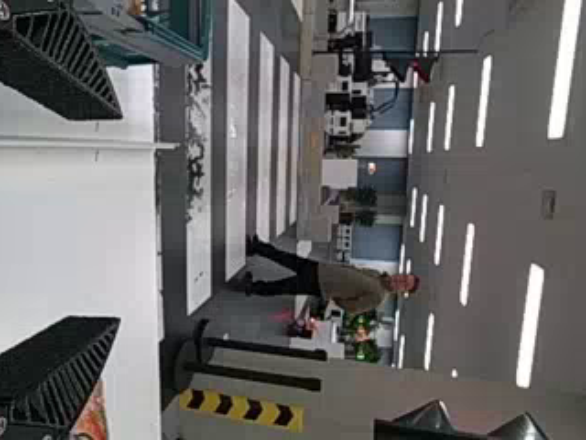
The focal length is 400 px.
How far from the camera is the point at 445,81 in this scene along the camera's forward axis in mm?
8746

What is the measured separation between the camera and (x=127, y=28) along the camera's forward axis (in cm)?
29.3

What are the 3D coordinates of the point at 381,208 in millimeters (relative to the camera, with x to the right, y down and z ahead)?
(3055, -416, 14133)

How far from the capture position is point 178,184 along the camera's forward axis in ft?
7.592

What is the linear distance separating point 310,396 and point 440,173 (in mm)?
7167

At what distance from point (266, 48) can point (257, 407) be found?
3.364 meters

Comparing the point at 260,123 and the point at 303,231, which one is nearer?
the point at 260,123

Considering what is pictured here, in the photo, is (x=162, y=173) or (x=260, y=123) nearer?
(x=162, y=173)

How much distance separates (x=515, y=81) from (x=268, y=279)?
3.659 meters

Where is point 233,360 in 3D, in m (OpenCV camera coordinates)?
(-0.466, 1.089, 3.056)

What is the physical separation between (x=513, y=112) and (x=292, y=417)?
13.729ft

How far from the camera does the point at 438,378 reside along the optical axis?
288.7 centimetres

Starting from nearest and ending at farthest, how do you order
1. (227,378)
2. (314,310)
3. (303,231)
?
(227,378)
(303,231)
(314,310)

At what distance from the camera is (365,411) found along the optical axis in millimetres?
2484

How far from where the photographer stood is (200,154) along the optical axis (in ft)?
8.557

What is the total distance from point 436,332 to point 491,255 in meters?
3.246

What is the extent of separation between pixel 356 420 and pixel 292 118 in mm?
4216

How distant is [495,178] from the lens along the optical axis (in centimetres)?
522.1

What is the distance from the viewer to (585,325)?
118.47 inches

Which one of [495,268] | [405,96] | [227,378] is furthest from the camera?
[405,96]

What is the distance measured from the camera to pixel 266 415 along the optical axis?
7.828 feet

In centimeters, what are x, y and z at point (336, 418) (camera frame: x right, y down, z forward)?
(25.3, 119.3, 240.4)

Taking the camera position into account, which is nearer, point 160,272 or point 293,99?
point 160,272
